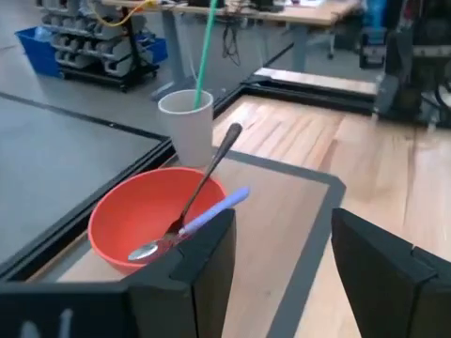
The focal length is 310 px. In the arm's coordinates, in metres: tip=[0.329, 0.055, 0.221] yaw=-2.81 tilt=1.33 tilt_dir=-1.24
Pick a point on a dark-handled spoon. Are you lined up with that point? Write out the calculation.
Dark-handled spoon: at (226, 143)
Going straight down, the gripper lands: below the image
Offset right in the image ≈ -0.049 m
Offset up in the image ≈ 0.258 m
Image right, in the arm's axes = (cos(yaw), sin(yaw)) = (cos(-2.81), sin(-2.81)) = (-0.946, -0.326)
Image up, in the arm's axes = (-sin(yaw), cos(yaw)) = (0.326, -0.946)
Move = offset right × image right + offset up × image up = -0.049 × (-0.946, -0.326) + 0.258 × (0.326, -0.946) = (0.130, -0.228) m
Goal = tip + move = (0.329, 0.055) + (0.130, -0.228) = (0.459, -0.173) m
Distance to move = √(0.130² + (-0.228)²) = 0.262 m
Lined up (within 0.02 m)? 0.262 ≥ 0.02, so no
